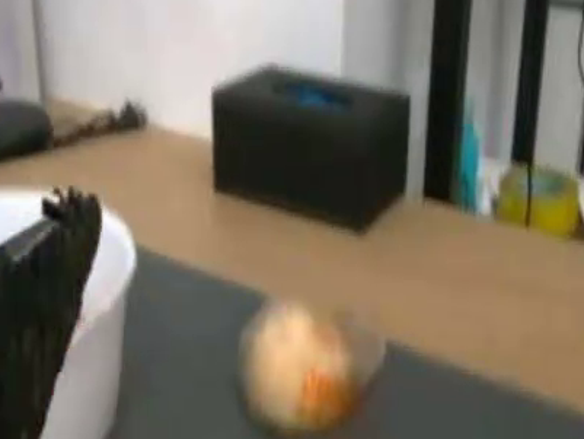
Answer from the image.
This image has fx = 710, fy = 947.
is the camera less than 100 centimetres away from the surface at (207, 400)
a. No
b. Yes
b
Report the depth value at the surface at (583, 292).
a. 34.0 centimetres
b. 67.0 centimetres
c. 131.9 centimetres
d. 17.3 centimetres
b
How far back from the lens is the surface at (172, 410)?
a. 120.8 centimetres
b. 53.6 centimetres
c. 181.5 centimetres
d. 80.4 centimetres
b
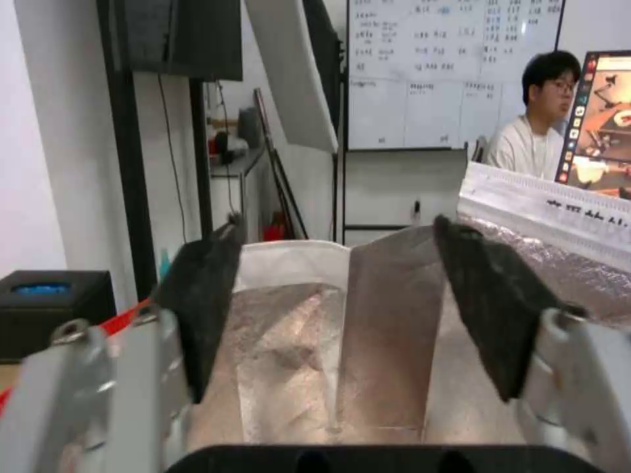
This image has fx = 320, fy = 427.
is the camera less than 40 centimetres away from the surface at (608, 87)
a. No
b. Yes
a
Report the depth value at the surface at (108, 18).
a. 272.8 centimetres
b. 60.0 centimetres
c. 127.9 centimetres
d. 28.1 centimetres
b
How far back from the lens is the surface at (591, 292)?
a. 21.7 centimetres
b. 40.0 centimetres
a
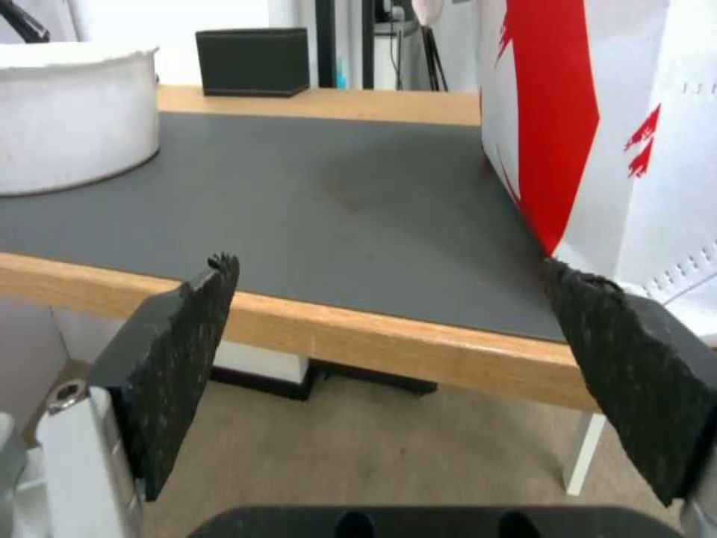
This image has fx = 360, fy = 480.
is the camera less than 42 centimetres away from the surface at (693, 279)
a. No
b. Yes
b
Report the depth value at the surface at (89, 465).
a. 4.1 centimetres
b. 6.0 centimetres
b
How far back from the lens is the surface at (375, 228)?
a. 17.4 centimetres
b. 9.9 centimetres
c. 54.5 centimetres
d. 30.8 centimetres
d
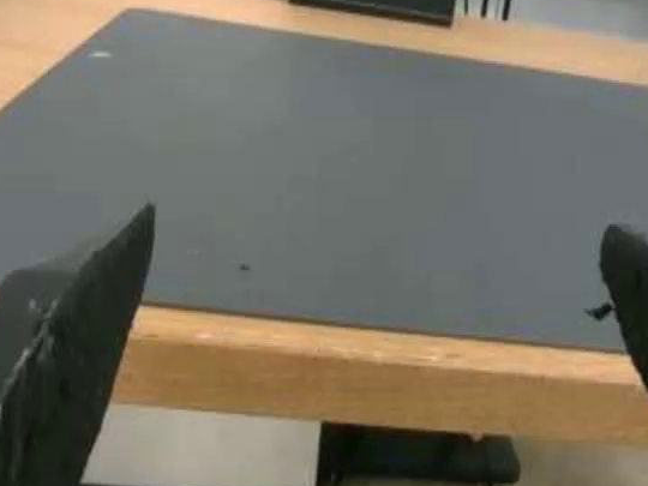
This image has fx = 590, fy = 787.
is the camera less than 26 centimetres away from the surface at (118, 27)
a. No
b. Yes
a
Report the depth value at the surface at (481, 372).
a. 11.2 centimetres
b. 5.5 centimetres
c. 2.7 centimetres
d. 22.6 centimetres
d
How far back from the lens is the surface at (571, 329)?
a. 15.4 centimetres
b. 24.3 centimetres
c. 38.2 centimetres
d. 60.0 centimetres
b
